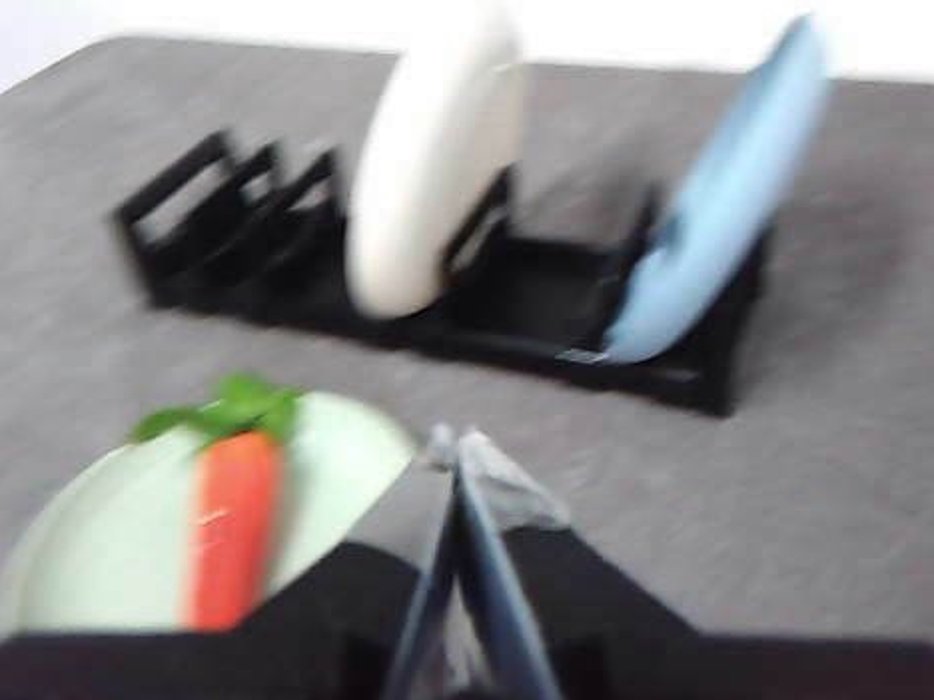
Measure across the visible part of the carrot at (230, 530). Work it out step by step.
Real span: about 3.6 cm
Opposite edges: (192, 526), (267, 534)
Span in the image = sqrt((267 - 192)^2 + (534 - 526)^2) = 75 px
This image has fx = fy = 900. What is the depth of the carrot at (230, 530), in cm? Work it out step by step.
Depth = focal length * real span / span in the image = 900 * 3.6 / 75 = 43.2 cm
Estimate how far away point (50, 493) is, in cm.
49.7
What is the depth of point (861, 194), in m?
0.614
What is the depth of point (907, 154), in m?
0.643
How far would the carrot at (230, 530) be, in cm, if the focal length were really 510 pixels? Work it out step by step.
Depth = focal length * real span / span in the image = 510 * 3.6 / 75 = 24.5 cm
